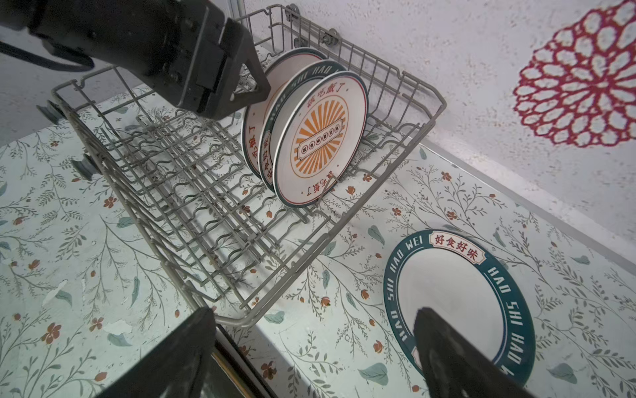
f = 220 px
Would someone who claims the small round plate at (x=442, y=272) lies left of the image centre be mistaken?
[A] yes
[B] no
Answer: A
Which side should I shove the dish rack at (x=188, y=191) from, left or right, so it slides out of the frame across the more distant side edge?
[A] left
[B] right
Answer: A
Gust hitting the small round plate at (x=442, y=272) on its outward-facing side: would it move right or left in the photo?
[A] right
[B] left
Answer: B
